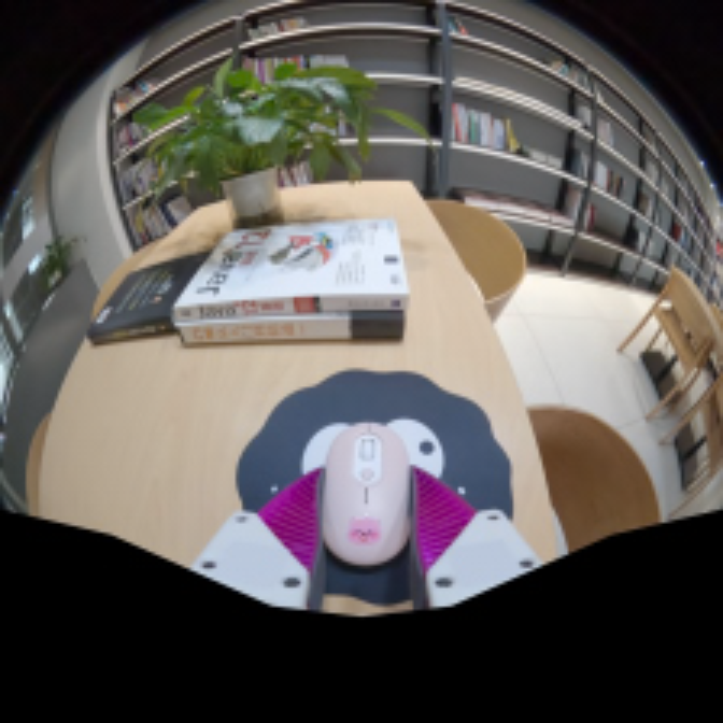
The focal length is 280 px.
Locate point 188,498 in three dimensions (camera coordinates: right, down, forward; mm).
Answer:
(-149, 119, 186)

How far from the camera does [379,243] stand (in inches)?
12.90

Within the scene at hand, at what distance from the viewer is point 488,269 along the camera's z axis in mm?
594

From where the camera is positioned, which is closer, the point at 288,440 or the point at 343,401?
the point at 288,440

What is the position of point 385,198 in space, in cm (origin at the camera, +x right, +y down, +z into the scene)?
(5.7, -39.1, 60.1)

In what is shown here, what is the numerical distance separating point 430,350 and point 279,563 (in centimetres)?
24.6

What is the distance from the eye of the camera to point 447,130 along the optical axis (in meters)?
1.066

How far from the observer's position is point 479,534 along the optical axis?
0.277 ft

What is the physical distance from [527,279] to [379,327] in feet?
6.357

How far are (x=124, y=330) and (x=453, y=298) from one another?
0.472m

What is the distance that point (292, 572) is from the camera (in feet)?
0.223

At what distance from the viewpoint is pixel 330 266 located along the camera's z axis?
0.970ft

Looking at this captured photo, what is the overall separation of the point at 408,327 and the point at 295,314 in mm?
122

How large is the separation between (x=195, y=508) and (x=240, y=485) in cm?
5.1

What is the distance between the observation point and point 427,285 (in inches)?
14.11

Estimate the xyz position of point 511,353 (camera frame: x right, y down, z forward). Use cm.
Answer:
(74.4, -3.6, 127.0)

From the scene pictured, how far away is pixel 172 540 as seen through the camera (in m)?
0.157

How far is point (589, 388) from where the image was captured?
3.604 ft

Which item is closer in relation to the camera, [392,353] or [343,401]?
[343,401]

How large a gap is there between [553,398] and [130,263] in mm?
1734

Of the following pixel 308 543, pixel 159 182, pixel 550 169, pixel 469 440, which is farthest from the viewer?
pixel 550 169

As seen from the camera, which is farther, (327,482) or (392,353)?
(392,353)

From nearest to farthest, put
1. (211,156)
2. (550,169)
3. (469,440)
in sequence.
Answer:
(469,440) → (211,156) → (550,169)
